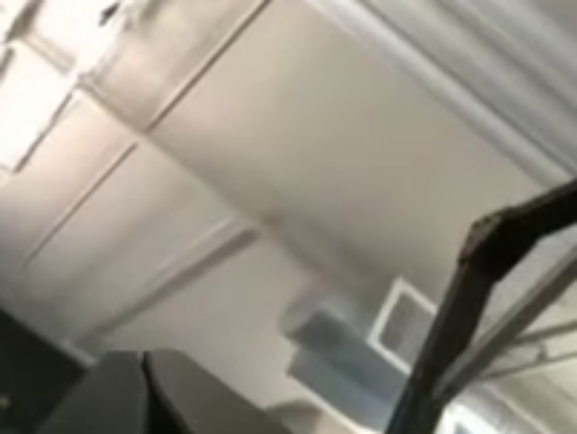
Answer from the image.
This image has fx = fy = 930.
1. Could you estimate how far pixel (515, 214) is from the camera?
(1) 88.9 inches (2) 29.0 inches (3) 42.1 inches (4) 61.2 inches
3
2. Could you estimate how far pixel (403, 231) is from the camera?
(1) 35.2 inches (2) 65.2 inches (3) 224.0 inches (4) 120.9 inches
4
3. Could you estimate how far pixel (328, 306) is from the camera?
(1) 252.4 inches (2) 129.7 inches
2
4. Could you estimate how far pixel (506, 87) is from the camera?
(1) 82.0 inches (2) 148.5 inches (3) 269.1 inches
1
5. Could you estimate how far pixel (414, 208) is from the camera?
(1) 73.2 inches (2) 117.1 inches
2
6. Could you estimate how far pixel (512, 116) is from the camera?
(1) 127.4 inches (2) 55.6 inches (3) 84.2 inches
3
